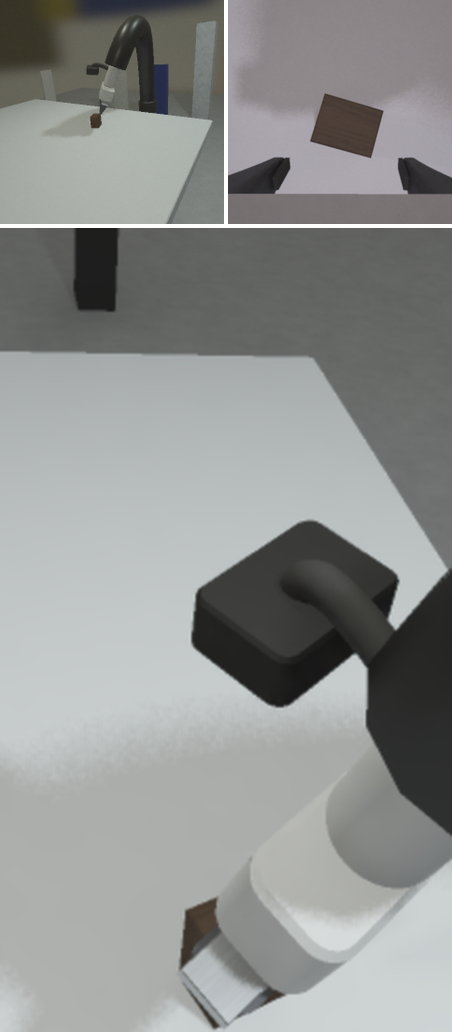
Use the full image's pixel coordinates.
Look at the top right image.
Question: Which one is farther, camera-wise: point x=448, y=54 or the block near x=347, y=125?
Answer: Point x=448, y=54 is deeper.

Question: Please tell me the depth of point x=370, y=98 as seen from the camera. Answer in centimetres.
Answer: I'd say 20.4 centimetres.

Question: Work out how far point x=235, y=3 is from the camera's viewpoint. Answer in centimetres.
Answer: The camera is 20.9 centimetres from point x=235, y=3.

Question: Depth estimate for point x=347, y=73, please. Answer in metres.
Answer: Point x=347, y=73 sits about 0.206 metres away.

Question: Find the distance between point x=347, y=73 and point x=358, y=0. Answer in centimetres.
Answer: Roughly 6.6 centimetres.

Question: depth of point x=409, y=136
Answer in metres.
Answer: Estimated at 0.202 metres.

